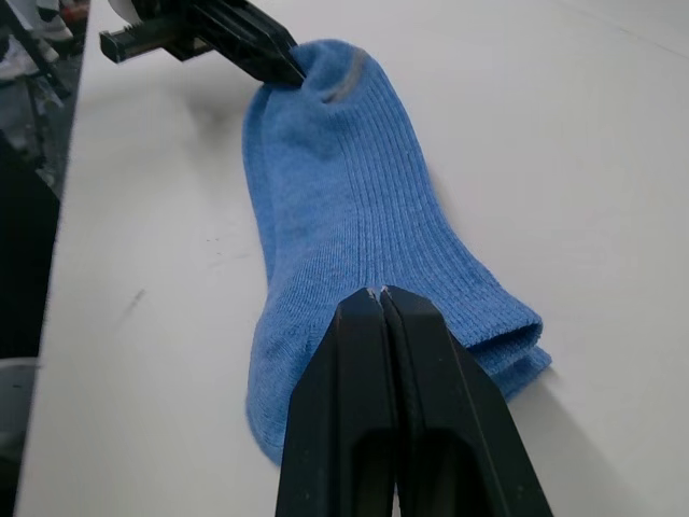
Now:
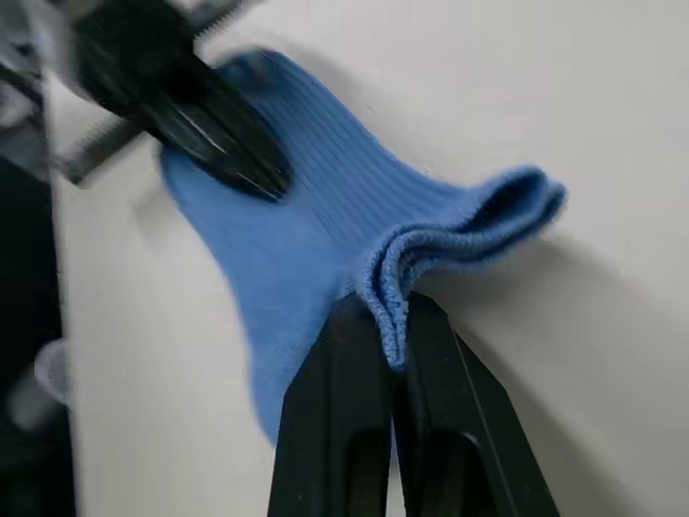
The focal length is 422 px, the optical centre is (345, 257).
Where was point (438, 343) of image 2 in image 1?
on the gripper
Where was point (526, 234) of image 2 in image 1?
on the gripper
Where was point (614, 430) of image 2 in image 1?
out of view
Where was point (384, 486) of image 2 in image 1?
on the gripper
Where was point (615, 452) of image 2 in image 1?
out of view
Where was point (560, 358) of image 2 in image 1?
out of view
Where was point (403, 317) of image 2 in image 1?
on the gripper
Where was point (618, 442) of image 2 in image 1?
out of view
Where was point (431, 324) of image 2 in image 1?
on the gripper
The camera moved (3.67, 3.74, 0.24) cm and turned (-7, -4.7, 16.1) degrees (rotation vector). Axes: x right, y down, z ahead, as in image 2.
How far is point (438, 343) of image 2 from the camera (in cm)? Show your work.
In image 1: it moves with the camera, so can't triangulate
Estimated depth ~ 6.9 cm
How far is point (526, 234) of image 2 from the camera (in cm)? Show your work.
In image 1: it moves with the camera, so can't triangulate
Estimated depth ~ 9.8 cm
